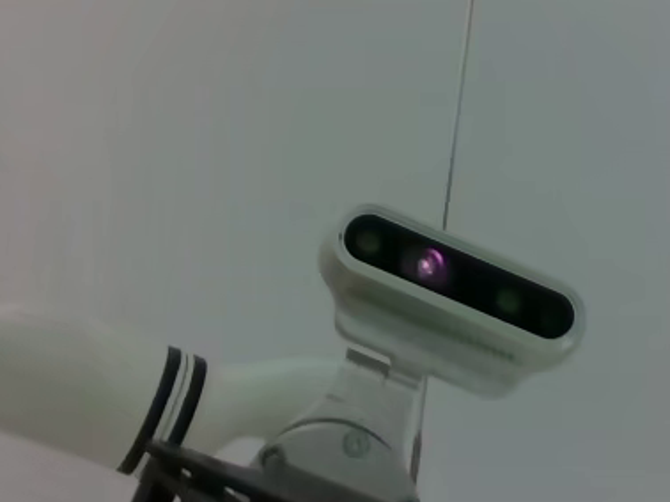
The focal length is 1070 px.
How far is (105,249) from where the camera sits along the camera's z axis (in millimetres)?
777

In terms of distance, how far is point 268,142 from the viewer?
0.771 m

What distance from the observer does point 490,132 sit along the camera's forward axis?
0.767 metres

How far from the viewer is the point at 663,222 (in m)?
0.763

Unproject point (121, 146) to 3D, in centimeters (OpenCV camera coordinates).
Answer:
(-14.8, -7.3, 77.3)

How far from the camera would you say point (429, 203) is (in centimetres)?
76.9

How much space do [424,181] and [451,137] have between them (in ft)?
0.121

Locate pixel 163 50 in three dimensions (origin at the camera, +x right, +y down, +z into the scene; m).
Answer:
(-0.118, -0.139, 0.768)

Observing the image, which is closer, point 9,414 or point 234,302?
point 9,414

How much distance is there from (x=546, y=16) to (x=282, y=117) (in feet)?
0.660

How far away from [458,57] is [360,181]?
0.368 feet

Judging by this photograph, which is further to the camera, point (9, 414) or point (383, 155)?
point (383, 155)

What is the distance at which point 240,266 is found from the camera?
775 millimetres

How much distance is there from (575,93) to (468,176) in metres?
0.097

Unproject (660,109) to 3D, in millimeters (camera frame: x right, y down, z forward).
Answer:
(234, -103, 763)

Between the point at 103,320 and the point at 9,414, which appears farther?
the point at 103,320

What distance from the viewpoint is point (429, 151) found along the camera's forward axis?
76.9 centimetres

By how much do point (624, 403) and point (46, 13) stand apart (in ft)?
1.608

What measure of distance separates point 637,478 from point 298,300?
0.919ft

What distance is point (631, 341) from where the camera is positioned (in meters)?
0.766

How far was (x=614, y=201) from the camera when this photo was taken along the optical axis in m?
0.765
